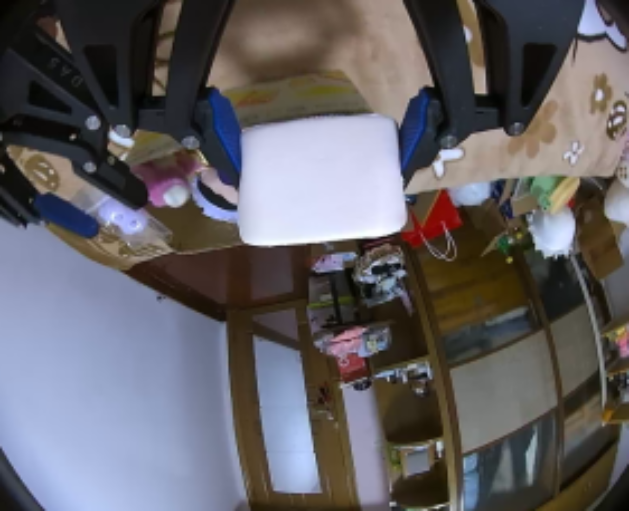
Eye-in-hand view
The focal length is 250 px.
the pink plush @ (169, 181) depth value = 18 centimetres
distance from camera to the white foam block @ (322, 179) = 9 centimetres
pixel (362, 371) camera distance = 148 centimetres
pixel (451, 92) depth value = 5 centimetres
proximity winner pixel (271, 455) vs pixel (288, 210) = pixel (288, 210)
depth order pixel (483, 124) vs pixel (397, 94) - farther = pixel (397, 94)
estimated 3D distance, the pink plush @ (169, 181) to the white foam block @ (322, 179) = 16 centimetres
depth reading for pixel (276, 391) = 174 centimetres
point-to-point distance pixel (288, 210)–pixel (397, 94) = 26 centimetres
